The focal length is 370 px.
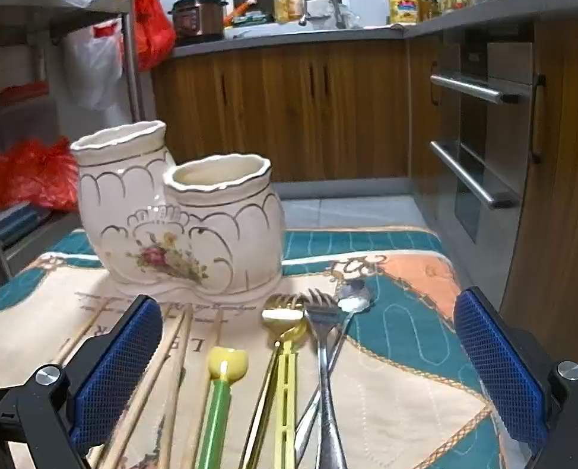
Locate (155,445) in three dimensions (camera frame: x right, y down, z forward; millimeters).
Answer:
(-73, 116, 165)

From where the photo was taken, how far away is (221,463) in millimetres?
156

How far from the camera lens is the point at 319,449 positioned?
0.160 m

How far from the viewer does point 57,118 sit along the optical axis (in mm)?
778

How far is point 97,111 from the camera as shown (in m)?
1.157

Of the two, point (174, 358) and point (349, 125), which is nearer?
point (174, 358)

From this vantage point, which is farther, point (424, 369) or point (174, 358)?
point (174, 358)

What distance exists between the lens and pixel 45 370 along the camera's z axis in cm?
6.8

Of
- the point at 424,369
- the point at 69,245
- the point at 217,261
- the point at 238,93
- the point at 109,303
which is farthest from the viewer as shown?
the point at 238,93

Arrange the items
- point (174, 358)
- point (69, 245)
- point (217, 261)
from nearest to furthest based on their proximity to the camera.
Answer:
point (174, 358) → point (217, 261) → point (69, 245)

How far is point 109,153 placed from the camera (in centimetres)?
23.6

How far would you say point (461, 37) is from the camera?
2.468ft

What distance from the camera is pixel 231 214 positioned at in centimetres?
24.2

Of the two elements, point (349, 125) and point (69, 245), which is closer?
point (69, 245)

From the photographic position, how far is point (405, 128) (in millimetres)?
1538

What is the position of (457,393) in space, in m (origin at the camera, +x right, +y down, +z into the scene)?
(0.092, 0.092, 0.175)

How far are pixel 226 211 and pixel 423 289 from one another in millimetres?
157

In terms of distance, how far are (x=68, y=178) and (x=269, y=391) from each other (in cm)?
62.9

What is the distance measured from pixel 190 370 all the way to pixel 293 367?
6.7 centimetres

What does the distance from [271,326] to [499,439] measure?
154 mm

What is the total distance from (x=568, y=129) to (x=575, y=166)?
55 millimetres

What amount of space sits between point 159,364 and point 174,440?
0.207ft

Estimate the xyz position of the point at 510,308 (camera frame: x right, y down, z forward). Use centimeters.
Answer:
(43.8, 16.0, 62.5)
